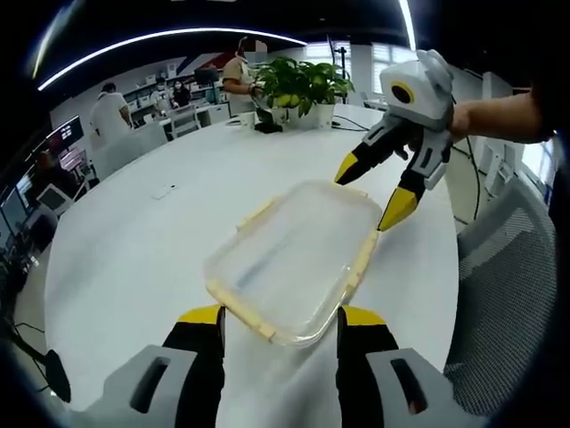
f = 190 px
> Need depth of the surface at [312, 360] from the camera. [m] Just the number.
0.137
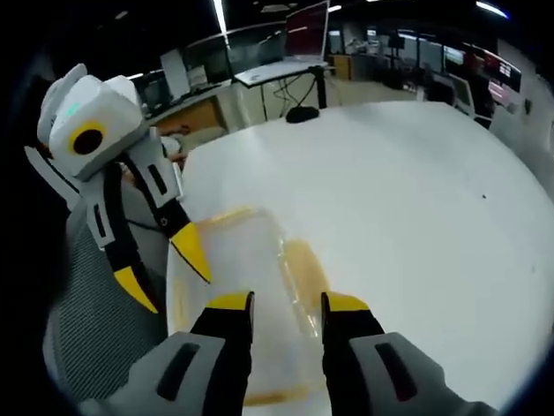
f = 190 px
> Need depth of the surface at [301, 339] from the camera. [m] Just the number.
0.155
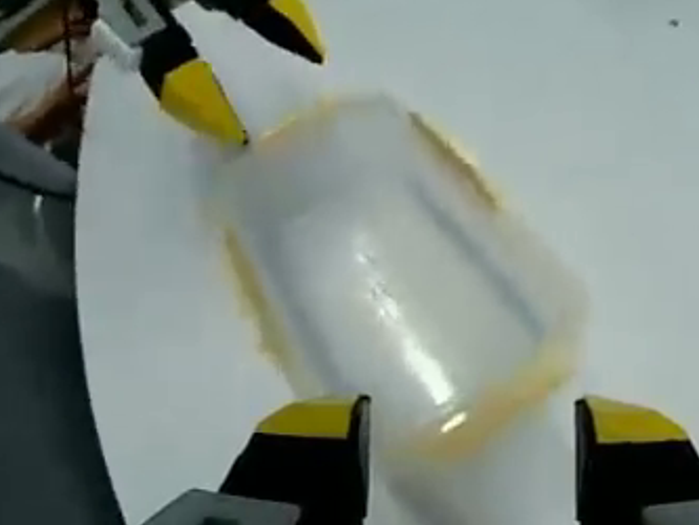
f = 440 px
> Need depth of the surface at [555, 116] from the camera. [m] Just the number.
0.272
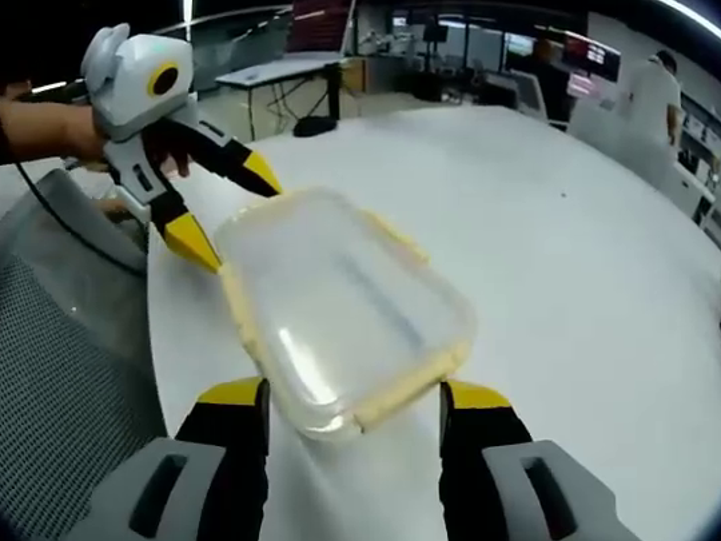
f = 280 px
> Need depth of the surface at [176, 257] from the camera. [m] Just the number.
0.275
